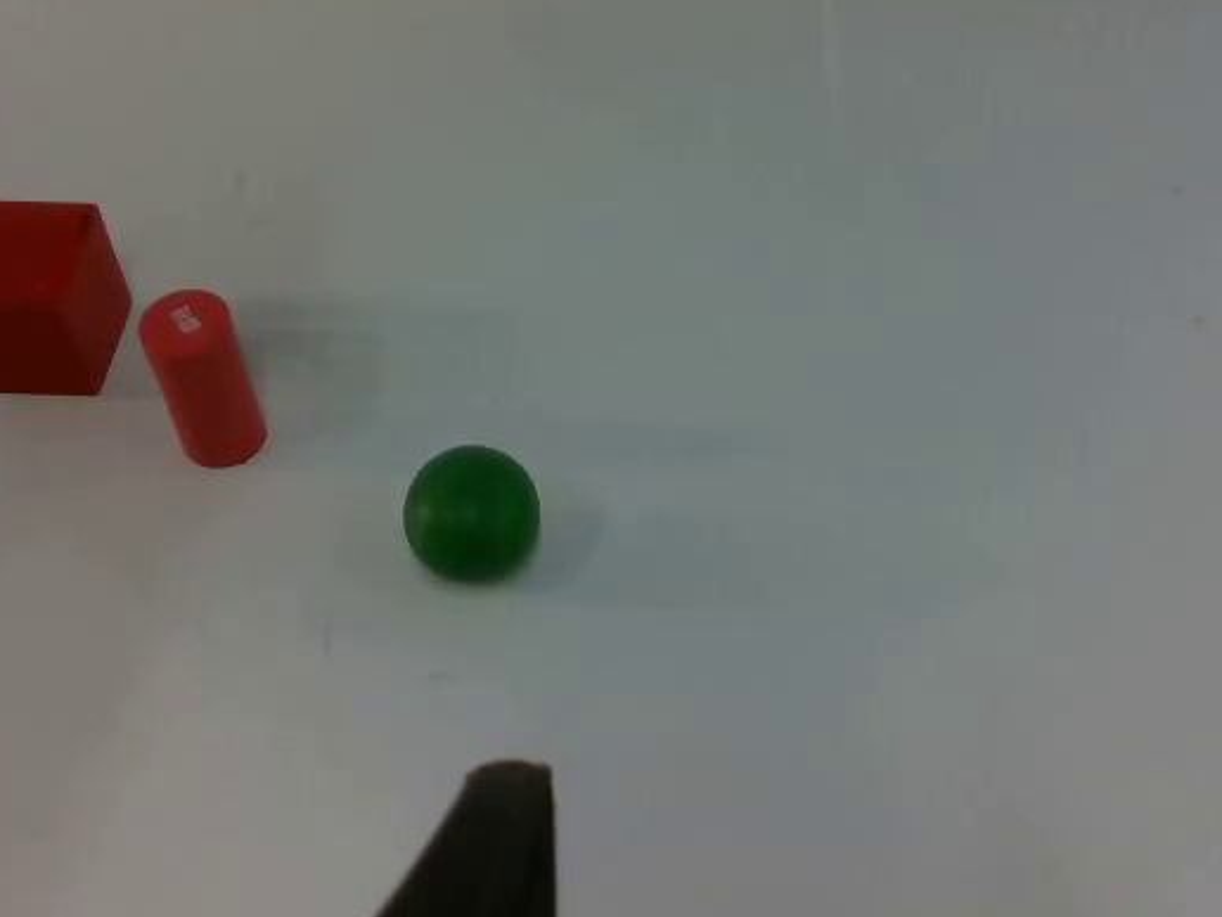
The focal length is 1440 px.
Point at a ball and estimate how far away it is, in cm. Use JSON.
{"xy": [474, 512], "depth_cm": 44.4}
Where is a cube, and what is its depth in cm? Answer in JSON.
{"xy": [27, 299], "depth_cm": 48.2}
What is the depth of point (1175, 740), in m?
0.43
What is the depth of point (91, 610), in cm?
45.9
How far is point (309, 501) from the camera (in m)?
0.49
